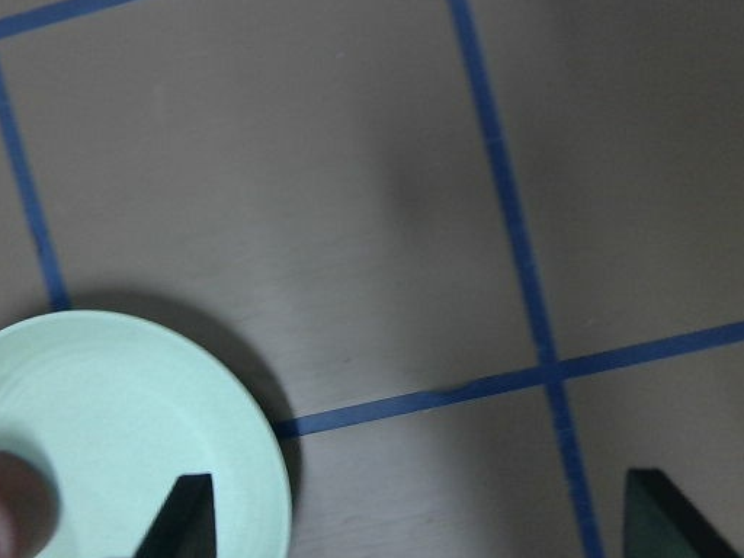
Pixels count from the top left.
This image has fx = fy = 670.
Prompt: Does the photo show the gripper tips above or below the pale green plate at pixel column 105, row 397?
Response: below

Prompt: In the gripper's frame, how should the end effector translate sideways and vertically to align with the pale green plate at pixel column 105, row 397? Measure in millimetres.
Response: 150 millimetres left and 44 millimetres down

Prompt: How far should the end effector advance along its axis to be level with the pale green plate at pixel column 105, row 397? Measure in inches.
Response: 7.7 inches

